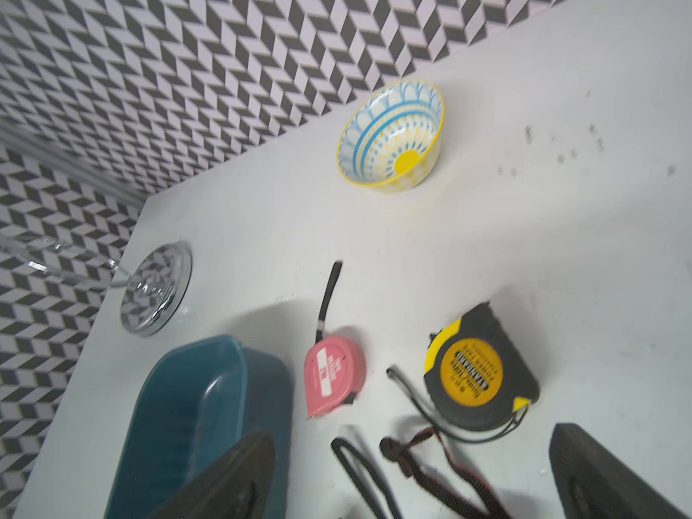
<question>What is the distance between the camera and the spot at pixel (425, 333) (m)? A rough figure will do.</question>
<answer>0.24 m.</answer>
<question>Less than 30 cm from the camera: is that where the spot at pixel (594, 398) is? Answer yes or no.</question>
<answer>Yes.</answer>
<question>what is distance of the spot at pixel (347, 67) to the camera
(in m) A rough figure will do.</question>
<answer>0.42 m.</answer>
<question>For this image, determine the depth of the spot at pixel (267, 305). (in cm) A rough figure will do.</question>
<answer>37 cm.</answer>
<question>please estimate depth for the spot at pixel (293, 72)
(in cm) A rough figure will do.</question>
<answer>44 cm.</answer>
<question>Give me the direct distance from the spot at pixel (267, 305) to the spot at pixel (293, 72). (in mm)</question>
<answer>312 mm.</answer>
